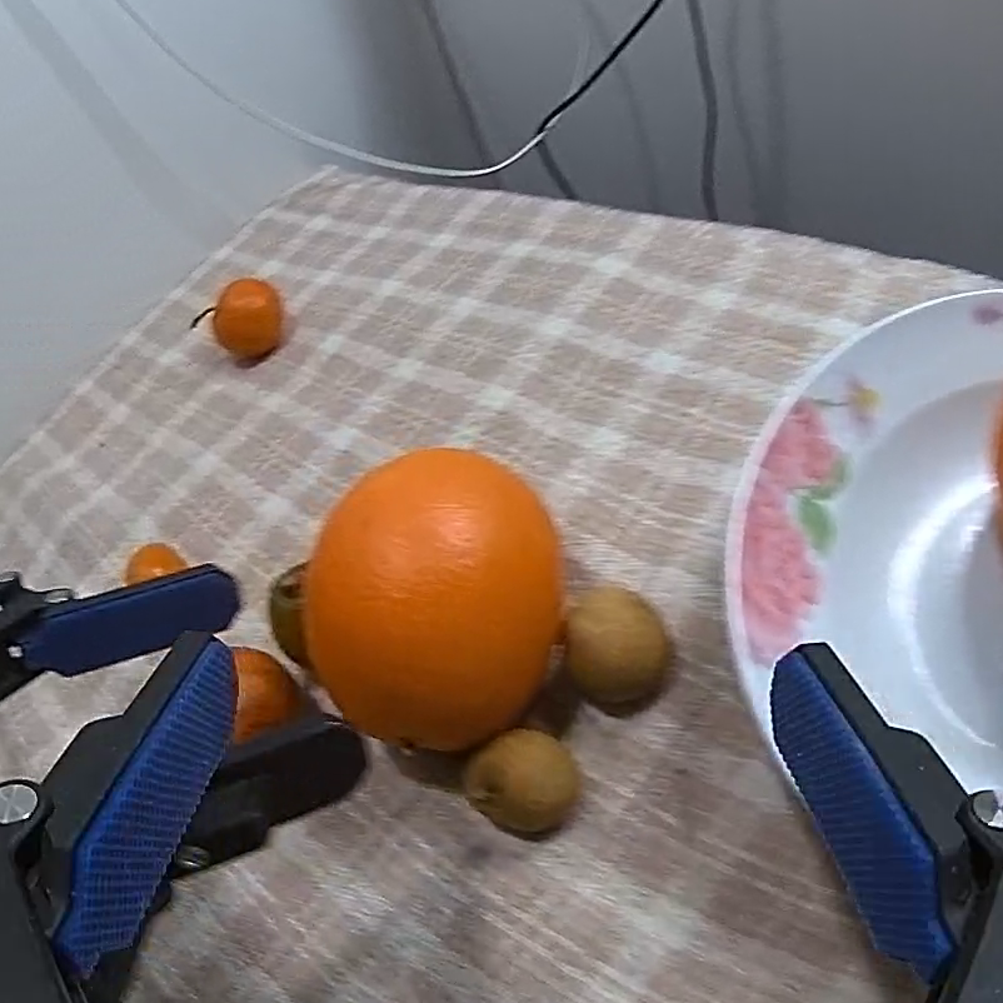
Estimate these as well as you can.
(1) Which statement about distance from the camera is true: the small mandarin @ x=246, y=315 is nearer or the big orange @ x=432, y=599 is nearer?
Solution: The big orange is nearer
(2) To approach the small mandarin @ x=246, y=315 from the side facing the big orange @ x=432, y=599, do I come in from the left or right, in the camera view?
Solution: Right
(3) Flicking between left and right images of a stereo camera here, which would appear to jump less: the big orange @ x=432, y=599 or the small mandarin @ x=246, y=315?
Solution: The small mandarin
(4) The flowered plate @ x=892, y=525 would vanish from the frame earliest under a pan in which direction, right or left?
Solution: Left
